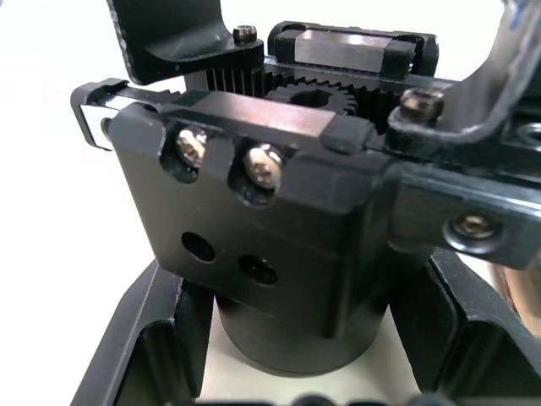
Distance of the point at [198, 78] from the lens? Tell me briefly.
Roughly 0.068 metres.
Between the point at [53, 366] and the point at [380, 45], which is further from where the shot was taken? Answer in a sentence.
My answer is the point at [53, 366].
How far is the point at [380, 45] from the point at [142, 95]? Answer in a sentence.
It comes to 0.046 metres.
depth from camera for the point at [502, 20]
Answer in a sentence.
It's roughly 0.041 metres from the lens.
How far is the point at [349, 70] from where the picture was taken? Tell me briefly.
Somewhere near 0.066 metres.
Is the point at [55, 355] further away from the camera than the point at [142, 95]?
Yes.
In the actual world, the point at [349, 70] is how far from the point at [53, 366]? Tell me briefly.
Roughly 0.100 metres.
